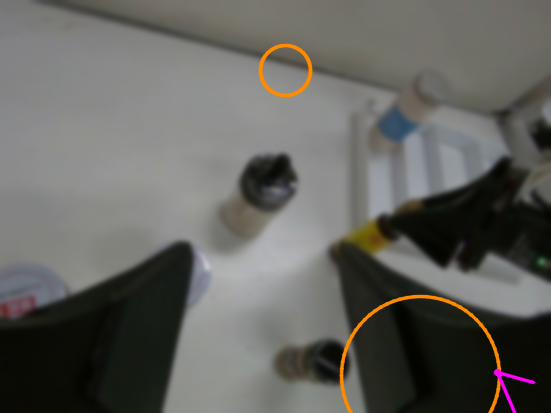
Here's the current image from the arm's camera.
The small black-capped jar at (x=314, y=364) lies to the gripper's right.
